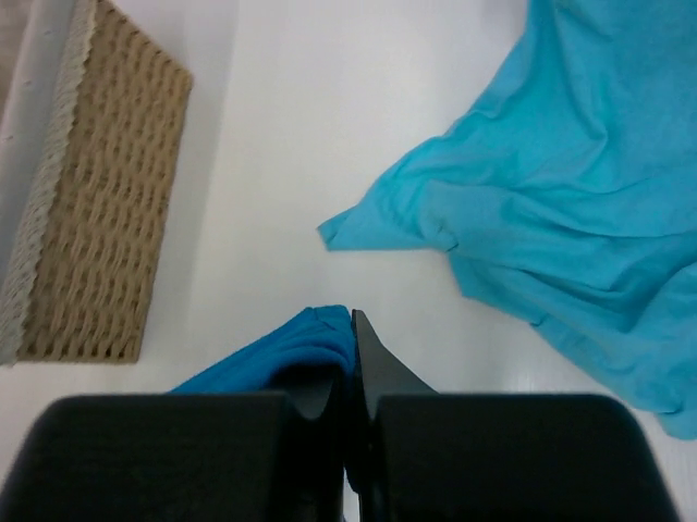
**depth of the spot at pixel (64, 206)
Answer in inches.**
I'd estimate 14.5in.

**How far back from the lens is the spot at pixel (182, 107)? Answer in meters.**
I'd say 0.505m.

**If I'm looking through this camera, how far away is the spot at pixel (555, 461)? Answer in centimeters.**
3.1cm from the camera.

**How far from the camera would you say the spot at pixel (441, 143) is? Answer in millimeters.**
That's 387mm.

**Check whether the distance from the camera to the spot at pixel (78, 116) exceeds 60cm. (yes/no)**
No

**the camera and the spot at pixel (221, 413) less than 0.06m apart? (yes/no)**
Yes

